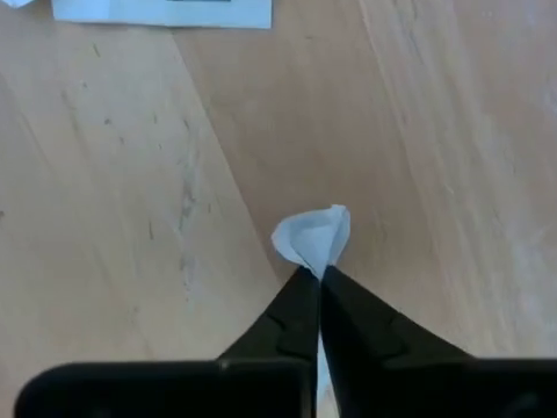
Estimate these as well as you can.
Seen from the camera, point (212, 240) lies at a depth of 10.7 centimetres.
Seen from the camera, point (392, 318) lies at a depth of 7.1 centimetres.
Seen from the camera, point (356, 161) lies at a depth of 10.2 centimetres.
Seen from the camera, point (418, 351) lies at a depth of 5.9 centimetres.
